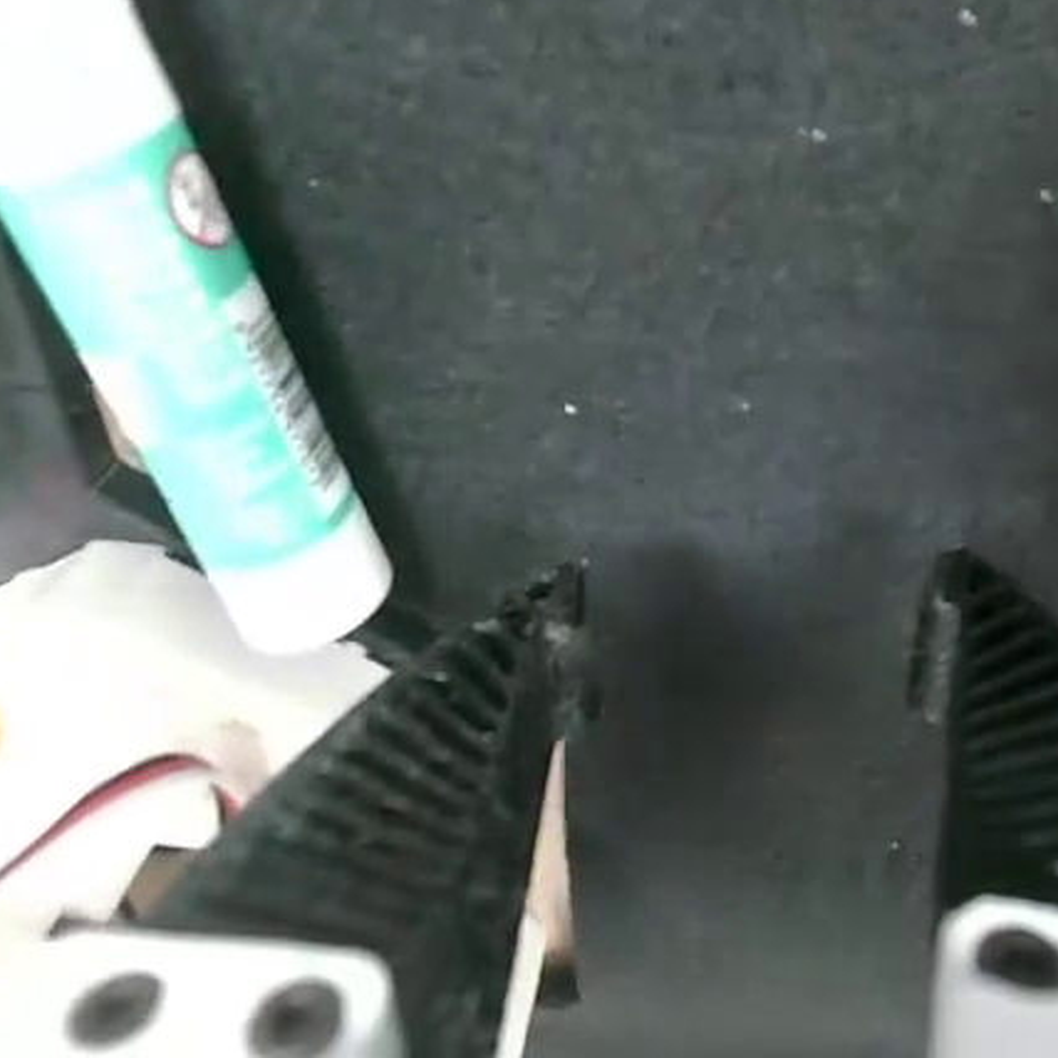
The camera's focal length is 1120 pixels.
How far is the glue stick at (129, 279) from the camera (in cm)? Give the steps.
True size ≈ 1.9 cm
Opposite edges: (55, 315), (232, 231)
Apparent size = √((232 - 55)² + (315 - 231)²) = 196 px
Depth = focal length × true size / apparent size = 1120 × 1.9 / 196 = 10.9 cm
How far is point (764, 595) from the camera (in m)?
0.144
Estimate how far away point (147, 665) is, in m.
0.146
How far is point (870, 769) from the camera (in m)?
0.158
